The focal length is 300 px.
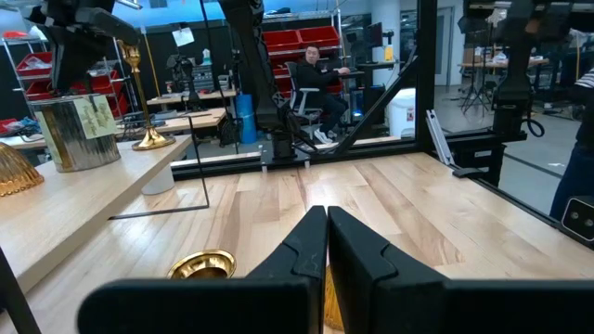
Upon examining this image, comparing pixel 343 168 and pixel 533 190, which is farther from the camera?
pixel 533 190

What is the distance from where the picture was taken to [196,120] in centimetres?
224.0

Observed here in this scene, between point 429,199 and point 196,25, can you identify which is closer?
point 429,199

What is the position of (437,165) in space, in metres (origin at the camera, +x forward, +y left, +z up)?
(0.686, -0.317, 0.010)

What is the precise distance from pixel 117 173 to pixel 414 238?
1.306 ft

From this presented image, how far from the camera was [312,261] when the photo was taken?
66 millimetres

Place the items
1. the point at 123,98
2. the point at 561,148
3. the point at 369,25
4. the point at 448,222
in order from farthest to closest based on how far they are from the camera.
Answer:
the point at 123,98, the point at 369,25, the point at 561,148, the point at 448,222

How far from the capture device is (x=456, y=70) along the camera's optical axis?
4036mm

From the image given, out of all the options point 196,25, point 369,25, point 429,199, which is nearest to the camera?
point 429,199

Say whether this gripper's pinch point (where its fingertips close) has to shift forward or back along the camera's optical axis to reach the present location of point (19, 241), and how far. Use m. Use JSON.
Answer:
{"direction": "forward", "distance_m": 0.106}

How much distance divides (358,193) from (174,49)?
484.4 cm

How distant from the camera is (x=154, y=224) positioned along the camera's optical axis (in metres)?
0.54

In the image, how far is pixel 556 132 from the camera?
3401mm

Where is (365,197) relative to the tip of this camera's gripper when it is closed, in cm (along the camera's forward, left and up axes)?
(45.3, -11.3, -3.2)

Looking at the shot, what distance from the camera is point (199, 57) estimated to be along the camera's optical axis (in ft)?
15.10

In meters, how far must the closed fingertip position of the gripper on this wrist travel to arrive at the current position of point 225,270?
0.28

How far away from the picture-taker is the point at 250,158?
2.695ft

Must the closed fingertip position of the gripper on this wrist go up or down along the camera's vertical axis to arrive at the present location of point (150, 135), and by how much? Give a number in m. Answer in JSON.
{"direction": "up", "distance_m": 0.075}

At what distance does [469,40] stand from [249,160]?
4.08 metres

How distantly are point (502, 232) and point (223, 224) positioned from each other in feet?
1.41

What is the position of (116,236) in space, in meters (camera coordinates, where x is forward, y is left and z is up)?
(0.519, 0.318, -0.115)

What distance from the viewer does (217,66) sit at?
4.78 metres

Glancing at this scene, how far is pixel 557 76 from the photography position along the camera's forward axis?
376.0 cm

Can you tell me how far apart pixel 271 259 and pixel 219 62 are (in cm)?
514.6

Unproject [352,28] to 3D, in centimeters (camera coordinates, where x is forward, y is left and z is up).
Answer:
(424.5, -75.1, 201.4)

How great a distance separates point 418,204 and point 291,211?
220 millimetres

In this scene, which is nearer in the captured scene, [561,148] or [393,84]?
[393,84]
